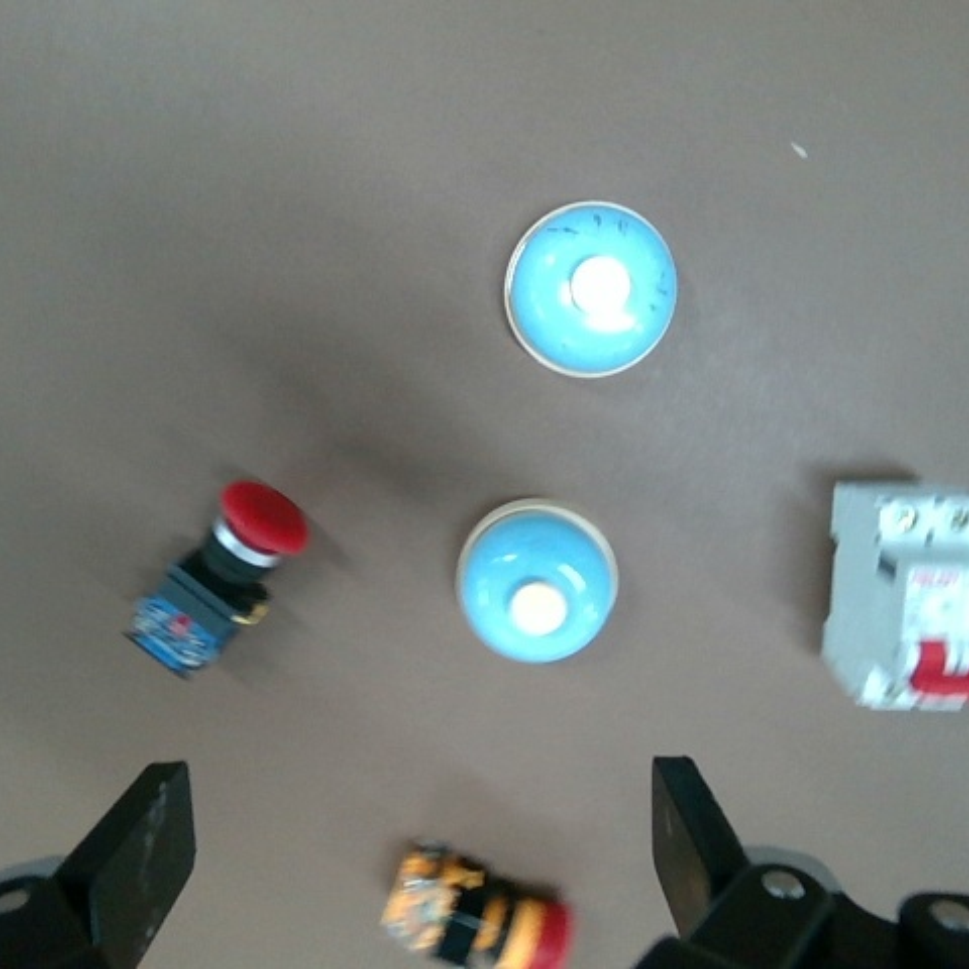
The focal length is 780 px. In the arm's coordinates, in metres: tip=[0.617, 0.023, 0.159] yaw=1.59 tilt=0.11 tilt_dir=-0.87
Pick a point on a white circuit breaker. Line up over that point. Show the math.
White circuit breaker: pixel (919, 634)
Going straight down, the gripper lands at: (470, 579)
Offset right in the picture ≈ 0.150 m
Offset up in the picture ≈ -0.007 m
Picture right, in the arm's axes = (cos(yaw), sin(yaw)) = (cos(1.59), sin(1.59)) = (-0.019, 1.000)
Picture up, in the arm's axes = (-sin(yaw), cos(yaw)) = (-1.000, -0.019)
Move = offset right × picture right + offset up × picture up = 0.150 × (-0.019, 1.000) + (-0.007) × (-1.000, -0.019) = (0.004, 0.150) m
Goal = tip + move = (0.617, 0.023) + (0.004, 0.150) = (0.621, 0.173) m
Distance to move = √(0.004² + 0.150²) = 0.150 m
Lined up before the move (within 0.02 m)? 0.150 ≥ 0.02, so no
